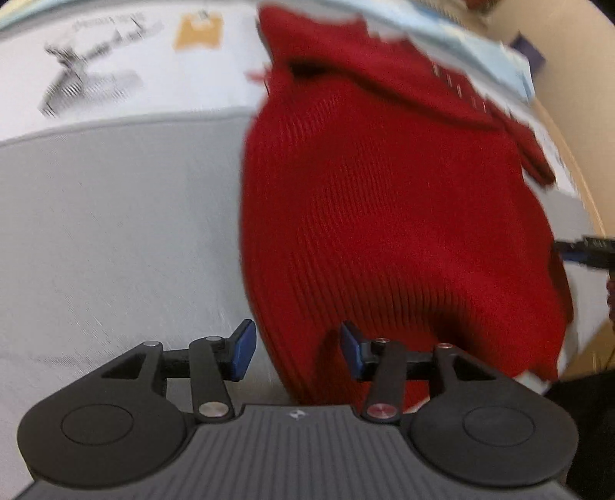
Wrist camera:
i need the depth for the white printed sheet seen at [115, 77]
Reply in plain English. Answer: The depth is 221 millimeters.
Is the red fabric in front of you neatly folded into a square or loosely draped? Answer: Loosely draped
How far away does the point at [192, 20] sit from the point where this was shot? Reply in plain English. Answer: The point at [192, 20] sits about 291 millimeters away.
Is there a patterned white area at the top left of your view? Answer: Yes, there is.
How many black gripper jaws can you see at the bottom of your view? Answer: There are two black gripper jaws.
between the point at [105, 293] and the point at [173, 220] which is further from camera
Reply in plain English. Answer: The point at [173, 220], by depth.
